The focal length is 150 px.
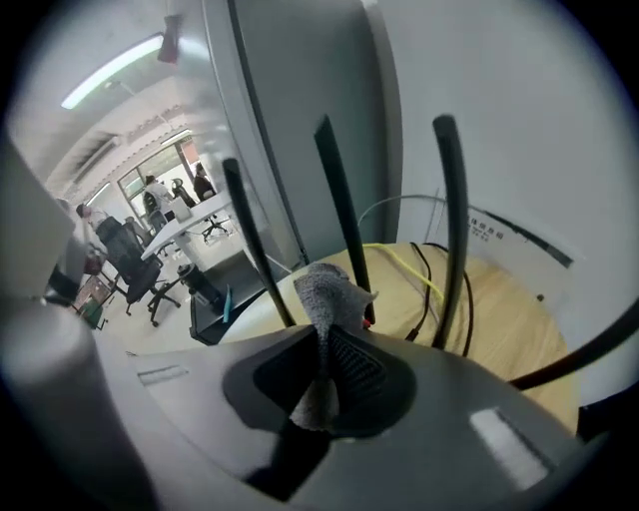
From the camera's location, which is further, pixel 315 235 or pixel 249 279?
pixel 249 279

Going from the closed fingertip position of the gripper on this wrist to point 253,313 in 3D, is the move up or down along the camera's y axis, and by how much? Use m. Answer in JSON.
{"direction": "down", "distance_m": 0.055}

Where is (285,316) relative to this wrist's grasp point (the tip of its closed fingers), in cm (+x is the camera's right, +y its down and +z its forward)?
(-2.9, 1.4, 4.0)

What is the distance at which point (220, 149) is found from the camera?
0.241m

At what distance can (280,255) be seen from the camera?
0.346m

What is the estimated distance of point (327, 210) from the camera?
0.398 metres

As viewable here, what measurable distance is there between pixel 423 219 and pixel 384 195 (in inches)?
12.58

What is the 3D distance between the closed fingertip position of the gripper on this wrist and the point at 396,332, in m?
0.141

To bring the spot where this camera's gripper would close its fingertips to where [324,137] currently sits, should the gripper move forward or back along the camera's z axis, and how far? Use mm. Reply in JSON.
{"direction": "back", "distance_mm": 35}

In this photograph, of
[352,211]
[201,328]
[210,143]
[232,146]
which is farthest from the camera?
[201,328]

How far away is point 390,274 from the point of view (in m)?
0.249

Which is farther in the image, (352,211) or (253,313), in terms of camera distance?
(253,313)

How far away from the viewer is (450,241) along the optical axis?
6.1 centimetres

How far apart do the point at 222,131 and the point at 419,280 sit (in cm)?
42.4

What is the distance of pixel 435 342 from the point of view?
0.111 metres

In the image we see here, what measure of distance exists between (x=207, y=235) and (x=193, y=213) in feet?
7.743

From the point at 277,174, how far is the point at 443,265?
1.164 feet

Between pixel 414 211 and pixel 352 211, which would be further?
pixel 414 211

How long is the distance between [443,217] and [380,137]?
0.375 m

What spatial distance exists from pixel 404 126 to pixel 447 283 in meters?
0.359

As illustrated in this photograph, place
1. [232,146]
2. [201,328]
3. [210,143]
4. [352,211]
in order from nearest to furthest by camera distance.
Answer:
[352,211], [232,146], [210,143], [201,328]

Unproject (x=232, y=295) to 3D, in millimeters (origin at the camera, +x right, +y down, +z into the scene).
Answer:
(-391, 196, 599)

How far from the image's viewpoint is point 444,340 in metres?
0.091

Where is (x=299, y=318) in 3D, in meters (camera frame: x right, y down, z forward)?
(-0.032, 0.103, 0.218)

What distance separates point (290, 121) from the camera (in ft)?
0.738

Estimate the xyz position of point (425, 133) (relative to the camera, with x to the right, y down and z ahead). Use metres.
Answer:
(0.214, -0.240, 0.219)

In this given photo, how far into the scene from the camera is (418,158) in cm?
26.5
